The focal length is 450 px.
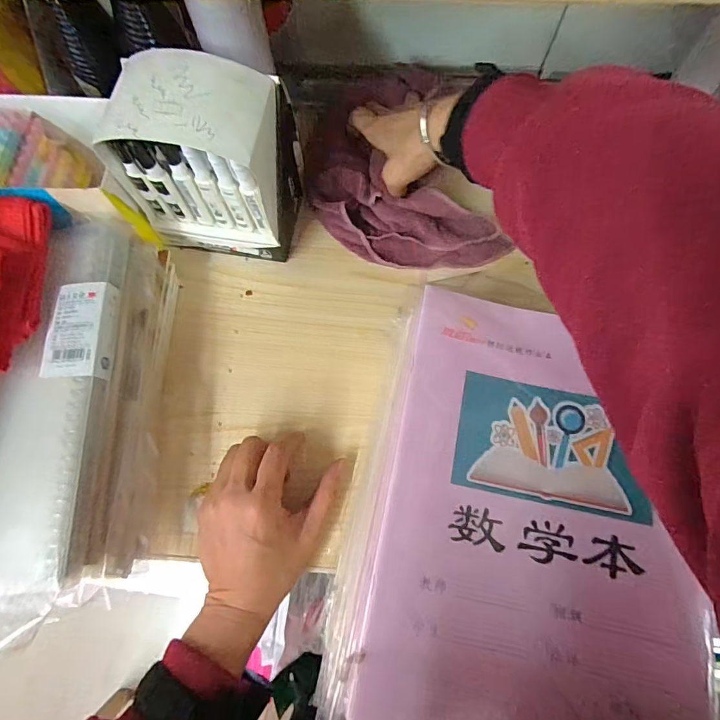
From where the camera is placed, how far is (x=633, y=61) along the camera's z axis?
49.1 centimetres

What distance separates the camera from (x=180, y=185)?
36.8 centimetres

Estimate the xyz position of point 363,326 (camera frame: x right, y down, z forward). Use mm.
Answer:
(3, -31, 423)

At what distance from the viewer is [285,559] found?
1.061ft

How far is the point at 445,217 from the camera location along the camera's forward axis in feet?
1.378

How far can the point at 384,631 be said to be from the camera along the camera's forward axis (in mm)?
240

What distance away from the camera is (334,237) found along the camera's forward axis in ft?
1.465

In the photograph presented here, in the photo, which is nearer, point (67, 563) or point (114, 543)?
point (67, 563)

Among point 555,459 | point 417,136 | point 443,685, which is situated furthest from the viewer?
point 417,136

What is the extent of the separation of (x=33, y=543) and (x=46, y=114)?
359 mm

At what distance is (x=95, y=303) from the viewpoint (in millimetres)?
346

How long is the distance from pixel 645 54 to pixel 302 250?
16.85 inches

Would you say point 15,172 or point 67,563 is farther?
point 15,172

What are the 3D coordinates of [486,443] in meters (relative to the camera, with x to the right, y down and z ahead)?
(0.078, 0.052, 0.276)

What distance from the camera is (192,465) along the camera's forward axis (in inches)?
14.92

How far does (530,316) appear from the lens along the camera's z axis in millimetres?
301

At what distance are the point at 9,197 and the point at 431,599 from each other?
0.420 metres

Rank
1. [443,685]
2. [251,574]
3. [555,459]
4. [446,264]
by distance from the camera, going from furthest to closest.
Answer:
[446,264] > [251,574] > [555,459] > [443,685]

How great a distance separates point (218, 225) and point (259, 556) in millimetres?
286

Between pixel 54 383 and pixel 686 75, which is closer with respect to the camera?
pixel 54 383

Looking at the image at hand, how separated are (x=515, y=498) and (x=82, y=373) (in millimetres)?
313

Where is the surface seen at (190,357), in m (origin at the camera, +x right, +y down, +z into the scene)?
(-0.155, -0.003, 0.411)

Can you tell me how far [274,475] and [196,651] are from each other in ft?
0.428
